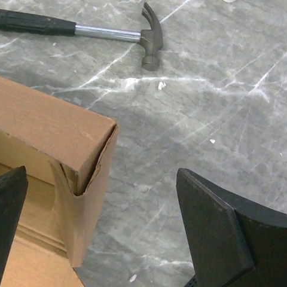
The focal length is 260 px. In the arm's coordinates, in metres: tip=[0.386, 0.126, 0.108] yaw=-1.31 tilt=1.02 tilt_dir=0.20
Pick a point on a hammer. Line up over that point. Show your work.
Hammer: pixel (92, 30)
Spot straight below the gripper: (101, 174)
Error right in the picture ≈ -0.006 m
Error up in the picture ≈ 0.142 m
Picture right, in the arm's axes = (cos(yaw), sin(yaw)) = (cos(-1.31), sin(-1.31)) = (0.258, -0.966)
Picture up, in the arm's axes = (-sin(yaw), cos(yaw)) = (0.966, 0.258)
Move = error right × picture right + error up × picture up = -0.006 × (0.258, -0.966) + 0.142 × (0.966, 0.258) = (0.136, 0.042) m
New position = tip + move = (0.386, 0.126) + (0.136, 0.042) = (0.522, 0.168) m
Length of the move = √(0.136² + 0.042²) = 0.142 m
Already lined up (within 0.02 m)? 0.142 ≥ 0.02, so no
